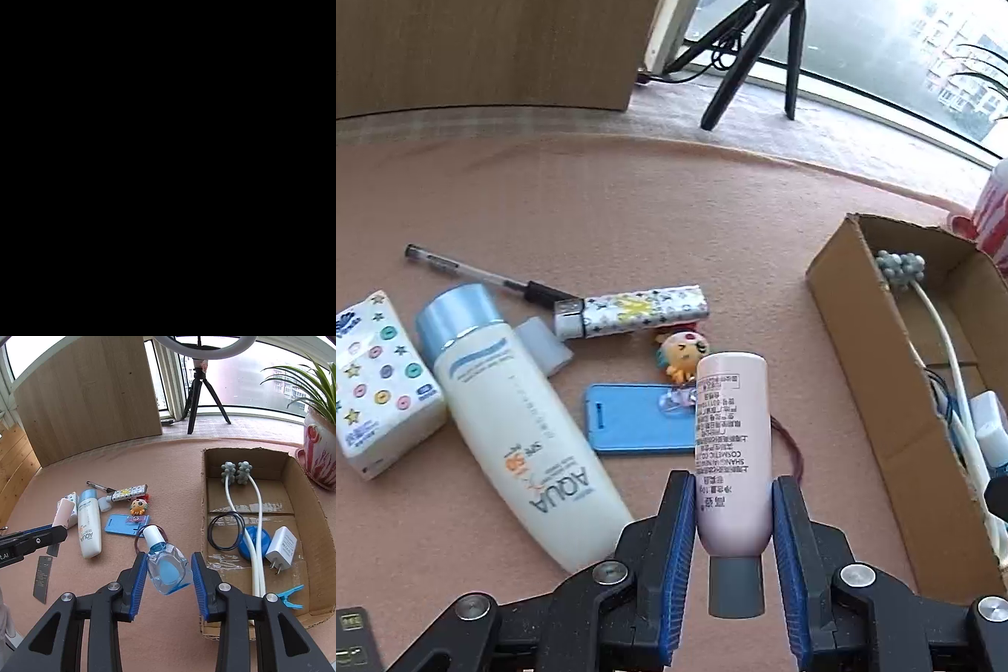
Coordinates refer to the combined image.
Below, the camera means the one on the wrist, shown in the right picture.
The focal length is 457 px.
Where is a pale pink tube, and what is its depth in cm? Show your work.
Location: (733, 446)
Edge pixels: (697, 485), (770, 485)
Apparent size = 770 − 697 = 73 px
True size ≈ 1.8 cm
Distance from the camera = focal length × true size ÷ apparent size = 457 × 1.8 ÷ 73 = 11.3 cm
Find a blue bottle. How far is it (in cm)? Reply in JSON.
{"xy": [1002, 446], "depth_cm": 27.5}
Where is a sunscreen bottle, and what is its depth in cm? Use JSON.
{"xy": [516, 417], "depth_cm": 17.4}
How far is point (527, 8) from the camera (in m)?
0.249
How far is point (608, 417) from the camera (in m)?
0.215
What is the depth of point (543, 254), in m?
0.251
